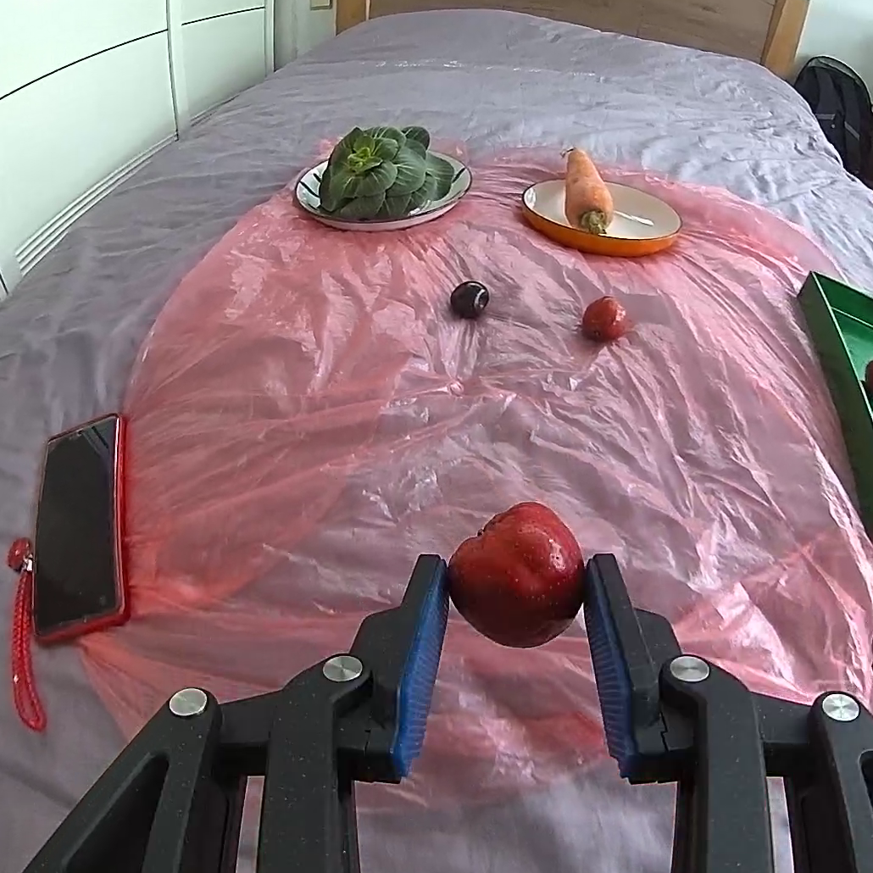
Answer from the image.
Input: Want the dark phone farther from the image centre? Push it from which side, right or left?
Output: right
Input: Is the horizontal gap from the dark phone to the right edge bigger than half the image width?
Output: yes
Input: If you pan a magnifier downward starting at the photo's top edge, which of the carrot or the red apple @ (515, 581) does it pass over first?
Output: the carrot
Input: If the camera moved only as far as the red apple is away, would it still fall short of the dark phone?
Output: yes
